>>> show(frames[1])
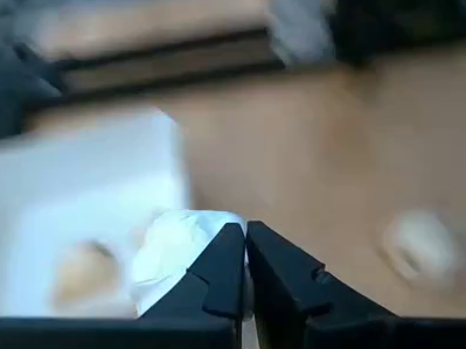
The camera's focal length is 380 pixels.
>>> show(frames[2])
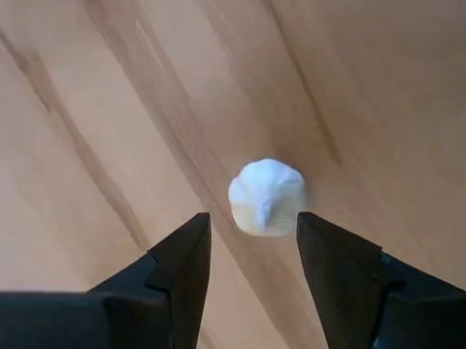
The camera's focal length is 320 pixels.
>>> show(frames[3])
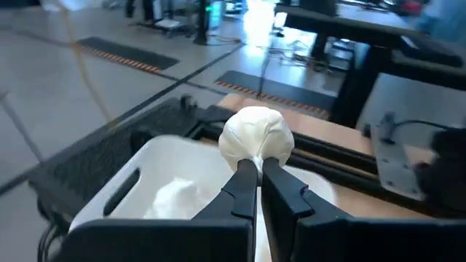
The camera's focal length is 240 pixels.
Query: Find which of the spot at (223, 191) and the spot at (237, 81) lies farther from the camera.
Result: spot at (237, 81)
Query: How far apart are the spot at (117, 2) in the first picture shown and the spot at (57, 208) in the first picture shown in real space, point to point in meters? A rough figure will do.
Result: 0.29
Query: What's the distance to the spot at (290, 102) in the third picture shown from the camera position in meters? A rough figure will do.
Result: 2.30
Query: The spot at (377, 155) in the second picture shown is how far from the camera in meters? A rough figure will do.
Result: 0.14
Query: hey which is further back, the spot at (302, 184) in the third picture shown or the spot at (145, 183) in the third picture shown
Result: spot at (145, 183) in the third picture shown
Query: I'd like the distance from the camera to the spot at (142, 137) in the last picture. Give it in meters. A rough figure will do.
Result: 0.33
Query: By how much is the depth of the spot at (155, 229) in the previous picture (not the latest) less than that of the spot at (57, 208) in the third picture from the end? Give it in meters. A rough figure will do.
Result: 0.16
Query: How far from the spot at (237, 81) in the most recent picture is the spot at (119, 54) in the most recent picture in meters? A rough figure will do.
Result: 1.51
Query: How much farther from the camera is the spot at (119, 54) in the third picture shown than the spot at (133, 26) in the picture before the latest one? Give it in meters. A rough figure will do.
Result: 2.71
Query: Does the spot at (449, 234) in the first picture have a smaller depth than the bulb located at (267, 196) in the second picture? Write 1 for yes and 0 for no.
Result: 0
